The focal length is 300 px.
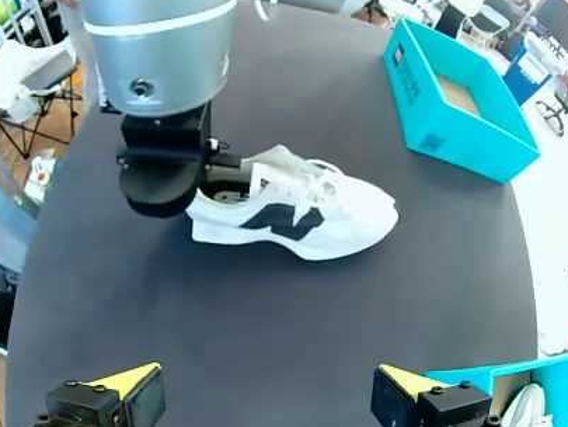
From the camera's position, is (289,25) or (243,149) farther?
(289,25)

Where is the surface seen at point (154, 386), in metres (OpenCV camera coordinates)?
(-0.049, 0.064, 0.089)

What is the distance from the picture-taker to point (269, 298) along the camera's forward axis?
37.7 cm

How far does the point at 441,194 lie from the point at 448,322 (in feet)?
0.786

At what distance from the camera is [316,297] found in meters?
0.387

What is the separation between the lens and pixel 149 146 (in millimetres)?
236

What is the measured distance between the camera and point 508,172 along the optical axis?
532 mm

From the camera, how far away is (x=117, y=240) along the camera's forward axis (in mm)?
379

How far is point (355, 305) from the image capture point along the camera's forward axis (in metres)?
0.389

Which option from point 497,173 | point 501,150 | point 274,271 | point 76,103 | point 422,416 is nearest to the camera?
point 422,416

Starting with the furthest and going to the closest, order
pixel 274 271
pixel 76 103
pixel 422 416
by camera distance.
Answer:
pixel 76 103
pixel 274 271
pixel 422 416

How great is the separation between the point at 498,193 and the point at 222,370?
67.2 cm

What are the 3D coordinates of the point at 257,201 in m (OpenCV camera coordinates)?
(-0.030, -0.014, 0.333)

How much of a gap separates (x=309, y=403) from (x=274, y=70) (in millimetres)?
623

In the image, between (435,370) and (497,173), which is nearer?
(435,370)

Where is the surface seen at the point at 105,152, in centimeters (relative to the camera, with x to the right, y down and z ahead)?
(-30.8, -12.0, 44.6)

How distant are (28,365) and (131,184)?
34.4 cm

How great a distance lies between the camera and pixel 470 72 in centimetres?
68.2

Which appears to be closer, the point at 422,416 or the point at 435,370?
the point at 422,416

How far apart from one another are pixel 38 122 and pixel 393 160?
2.018m

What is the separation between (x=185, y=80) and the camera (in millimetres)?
179

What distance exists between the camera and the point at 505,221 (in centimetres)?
52.3

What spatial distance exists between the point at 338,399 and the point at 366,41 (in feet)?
2.890
